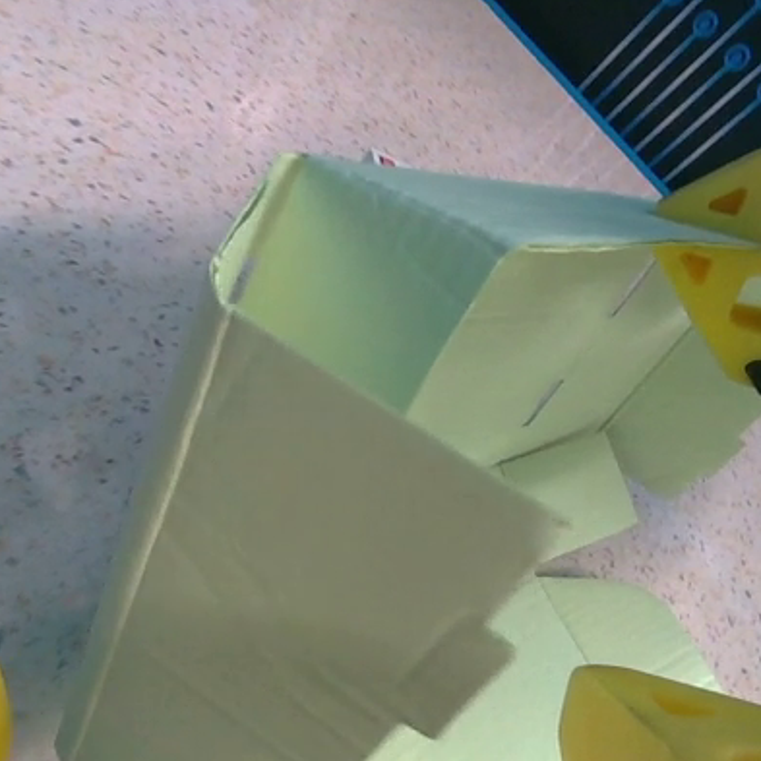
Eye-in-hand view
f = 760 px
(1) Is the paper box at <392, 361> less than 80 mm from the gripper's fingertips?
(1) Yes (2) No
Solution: 1
